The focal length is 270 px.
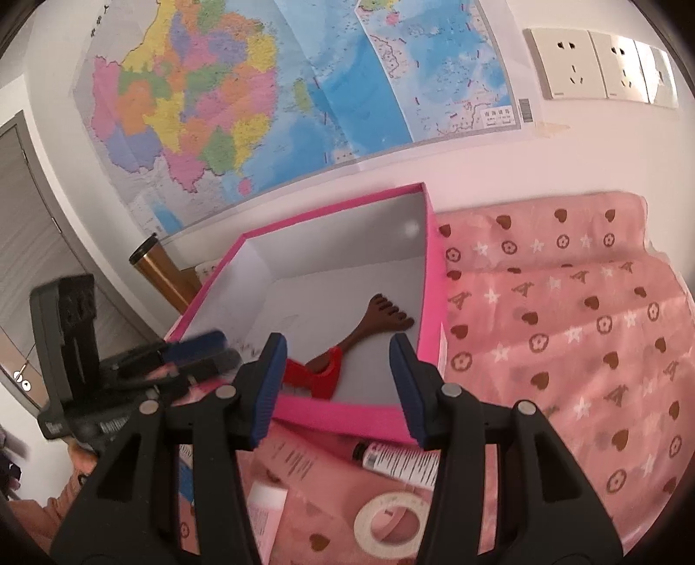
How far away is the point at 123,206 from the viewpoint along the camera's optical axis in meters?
0.607

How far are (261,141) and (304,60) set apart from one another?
13.7cm

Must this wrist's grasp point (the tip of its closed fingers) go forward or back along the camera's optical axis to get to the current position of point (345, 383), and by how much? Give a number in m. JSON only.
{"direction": "forward", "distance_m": 0.130}

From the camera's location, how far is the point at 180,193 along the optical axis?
476 mm

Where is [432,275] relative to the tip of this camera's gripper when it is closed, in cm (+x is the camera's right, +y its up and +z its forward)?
(7.1, 3.5, 6.5)

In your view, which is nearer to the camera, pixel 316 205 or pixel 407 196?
pixel 407 196

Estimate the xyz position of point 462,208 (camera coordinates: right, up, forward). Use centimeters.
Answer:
(16.0, 8.3, 30.9)

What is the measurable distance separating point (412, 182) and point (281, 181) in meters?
0.190

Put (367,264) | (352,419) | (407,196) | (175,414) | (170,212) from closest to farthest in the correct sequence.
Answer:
(175,414) → (352,419) → (407,196) → (367,264) → (170,212)

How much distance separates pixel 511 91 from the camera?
0.188 meters

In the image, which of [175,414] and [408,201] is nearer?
[175,414]

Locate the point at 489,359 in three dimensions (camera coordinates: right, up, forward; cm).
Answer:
(13.9, -7.8, 20.6)

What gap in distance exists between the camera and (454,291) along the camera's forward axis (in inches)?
11.13

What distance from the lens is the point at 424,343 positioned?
0.487ft

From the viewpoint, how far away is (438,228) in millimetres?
302

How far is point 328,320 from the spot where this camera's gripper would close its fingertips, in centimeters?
21.0

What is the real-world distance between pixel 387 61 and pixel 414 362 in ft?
0.949

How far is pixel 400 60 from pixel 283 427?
396 millimetres

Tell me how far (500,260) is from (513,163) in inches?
4.74

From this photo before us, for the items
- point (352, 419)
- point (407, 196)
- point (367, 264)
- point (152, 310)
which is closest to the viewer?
point (352, 419)

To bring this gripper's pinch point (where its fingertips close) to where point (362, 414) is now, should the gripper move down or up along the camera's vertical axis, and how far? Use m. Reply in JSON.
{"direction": "down", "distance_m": 0.042}

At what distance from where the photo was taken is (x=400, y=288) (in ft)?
1.053

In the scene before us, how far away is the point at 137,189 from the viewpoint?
0.525 metres

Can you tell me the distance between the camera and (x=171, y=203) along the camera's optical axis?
1.670 ft

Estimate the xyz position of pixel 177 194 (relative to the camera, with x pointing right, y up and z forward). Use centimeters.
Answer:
(-34.0, 16.8, 48.2)

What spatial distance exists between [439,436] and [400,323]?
213 mm
